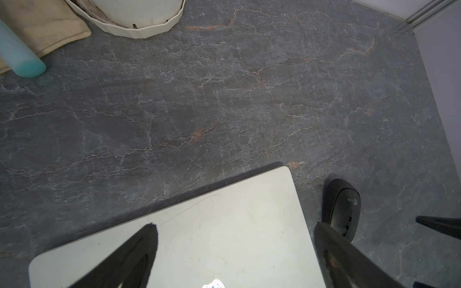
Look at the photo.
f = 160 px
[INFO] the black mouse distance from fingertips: 23.3 centimeters
